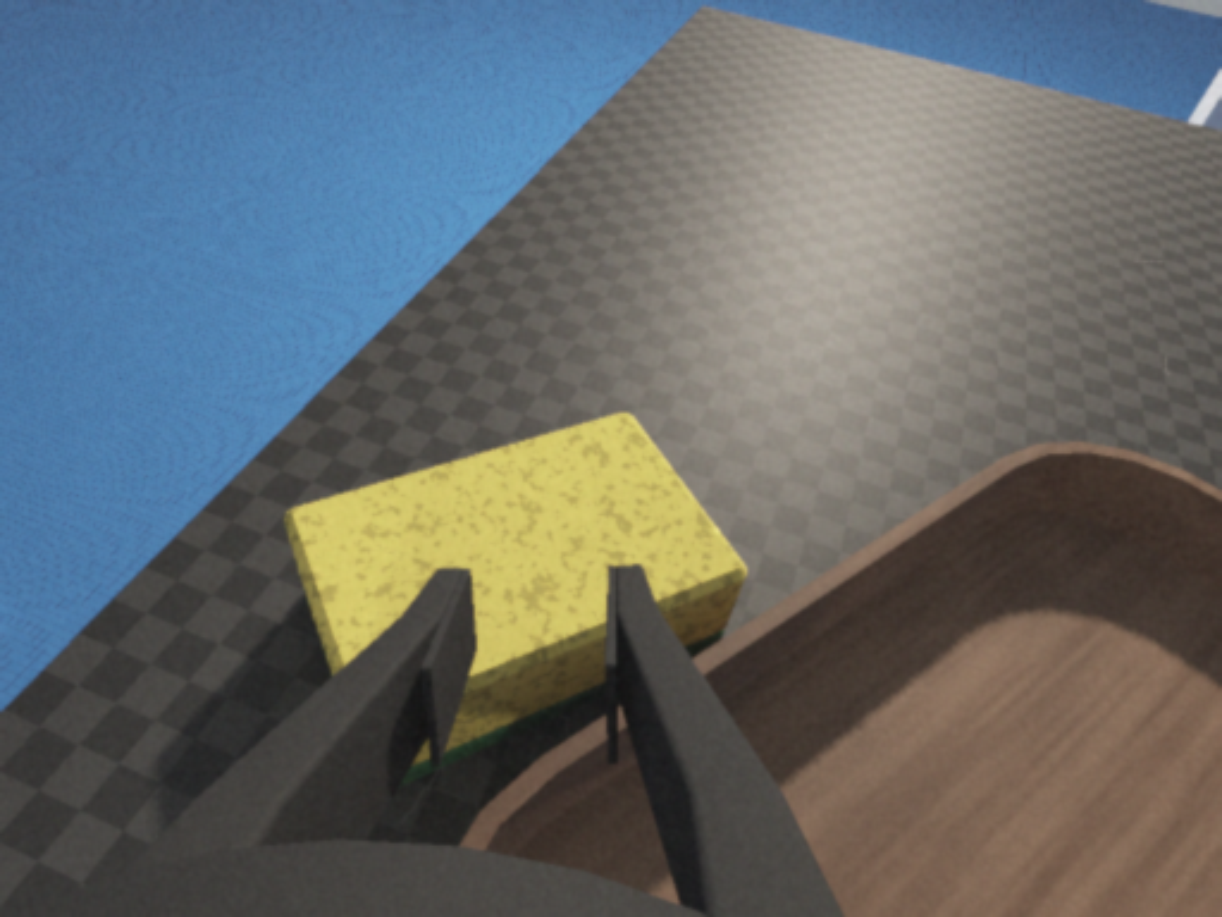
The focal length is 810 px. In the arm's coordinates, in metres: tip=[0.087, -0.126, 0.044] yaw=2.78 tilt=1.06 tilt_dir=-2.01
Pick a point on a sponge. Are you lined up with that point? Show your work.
Sponge: pixel (523, 564)
Going straight down, the gripper lands at: (530, 748)
Gap right in the image ~ -0.005 m
Gap up in the image ~ 0.026 m
Image right, in the arm's axes = (cos(yaw), sin(yaw)) = (cos(2.78), sin(2.78)) = (-0.935, 0.354)
Image up, in the arm's axes = (-sin(yaw), cos(yaw)) = (-0.354, -0.935)
Move = gap right * image right + gap up * image up = -0.005 * (-0.935, 0.354) + 0.026 * (-0.354, -0.935) = (-0.005, -0.026) m
Goal = tip + move = (0.087, -0.126) + (-0.005, -0.026) = (0.082, -0.152) m
Length of the move = sqrt((-0.005)**2 + (-0.026)**2) = 0.026 m
Lined up (within 0.02 m)? 0.026 >= 0.02, so no
